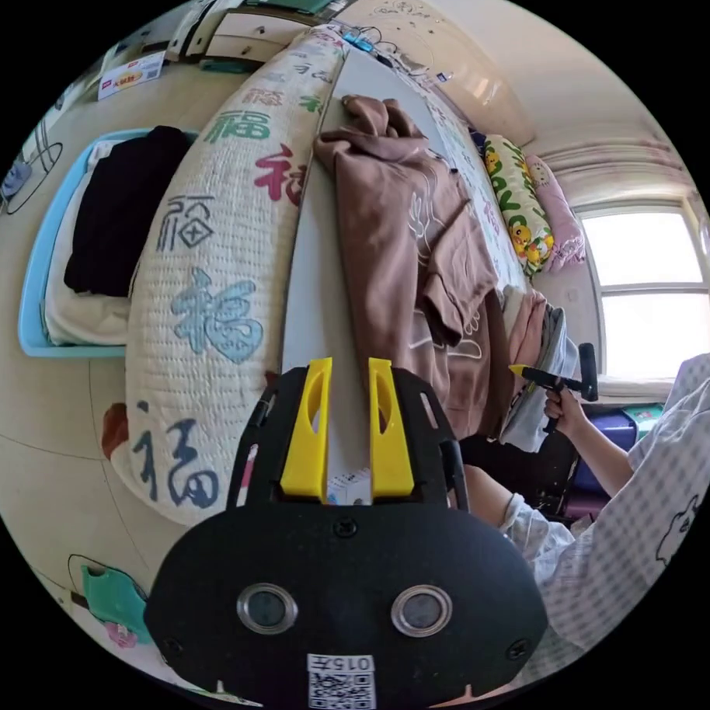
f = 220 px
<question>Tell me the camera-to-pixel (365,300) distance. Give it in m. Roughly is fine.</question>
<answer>It's roughly 0.21 meters from the lens.</answer>
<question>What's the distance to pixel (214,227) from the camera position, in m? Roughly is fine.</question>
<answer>Approximately 0.15 meters.</answer>
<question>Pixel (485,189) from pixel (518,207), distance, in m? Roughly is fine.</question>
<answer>Straight line: 0.29 meters.</answer>
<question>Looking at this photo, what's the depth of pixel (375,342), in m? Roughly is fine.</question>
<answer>Its depth is about 0.22 meters.</answer>
